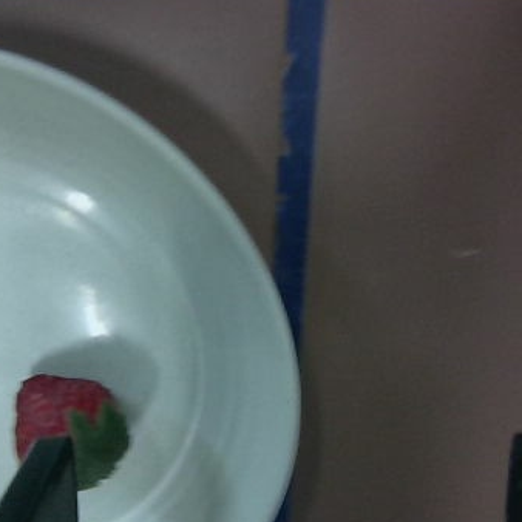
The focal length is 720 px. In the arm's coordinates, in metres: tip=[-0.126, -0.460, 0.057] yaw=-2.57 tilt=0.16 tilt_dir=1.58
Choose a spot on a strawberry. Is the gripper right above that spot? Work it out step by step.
Strawberry: pixel (56, 406)
Spot straight below the gripper: (295, 368)
Gap right in the picture ≈ -0.066 m
Gap up in the picture ≈ -0.009 m
Picture right, in the arm's axes = (cos(yaw), sin(yaw)) = (cos(-2.57), sin(-2.57)) = (-0.841, -0.541)
Picture up, in the arm's axes = (-sin(yaw), cos(yaw)) = (0.541, -0.841)
Move = gap right · picture right + gap up · picture up = -0.066 · (-0.841, -0.541) + (-0.009) · (0.541, -0.841) = (0.051, 0.043) m
New position = tip + move = (-0.126, -0.460) + (0.051, 0.043) = (-0.075, -0.417) m
Distance to move = √(0.051² + 0.043²) = 0.067 m
Lined up (within 0.02 m)? 0.067 ≥ 0.02, so no
